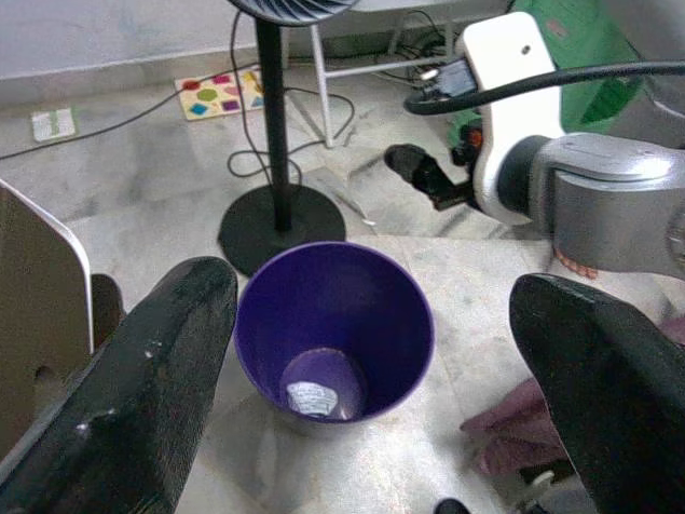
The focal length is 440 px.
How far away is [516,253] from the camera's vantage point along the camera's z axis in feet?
3.405

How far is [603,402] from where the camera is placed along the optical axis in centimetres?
6.9

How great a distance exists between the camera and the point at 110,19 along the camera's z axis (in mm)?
1095

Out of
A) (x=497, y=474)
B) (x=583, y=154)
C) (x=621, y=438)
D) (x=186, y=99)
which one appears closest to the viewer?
(x=621, y=438)

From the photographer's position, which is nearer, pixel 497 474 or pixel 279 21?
pixel 279 21

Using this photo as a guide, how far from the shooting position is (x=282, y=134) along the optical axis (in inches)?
31.17

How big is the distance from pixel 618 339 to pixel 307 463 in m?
0.784

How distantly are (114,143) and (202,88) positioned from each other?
11.86 inches

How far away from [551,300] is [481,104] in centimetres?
16.5

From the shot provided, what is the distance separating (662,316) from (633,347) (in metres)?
1.158

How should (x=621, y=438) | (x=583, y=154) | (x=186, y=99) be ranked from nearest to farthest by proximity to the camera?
(x=621, y=438) → (x=583, y=154) → (x=186, y=99)

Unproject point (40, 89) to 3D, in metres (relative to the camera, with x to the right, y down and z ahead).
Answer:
(-0.778, -0.432, 1.131)

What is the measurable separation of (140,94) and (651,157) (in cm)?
130.5

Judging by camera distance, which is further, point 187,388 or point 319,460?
point 319,460

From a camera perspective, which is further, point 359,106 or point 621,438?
point 359,106

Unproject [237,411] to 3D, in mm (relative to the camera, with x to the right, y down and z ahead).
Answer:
(-189, 281, 795)

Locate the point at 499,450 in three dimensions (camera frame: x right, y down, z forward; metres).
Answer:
(0.253, 0.311, 0.698)

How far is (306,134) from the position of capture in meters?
1.191

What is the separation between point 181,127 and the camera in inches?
45.59

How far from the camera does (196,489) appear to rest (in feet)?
2.390

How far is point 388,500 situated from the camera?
2.439 ft

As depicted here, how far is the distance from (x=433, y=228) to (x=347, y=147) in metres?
0.329

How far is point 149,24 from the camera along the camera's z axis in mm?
1137
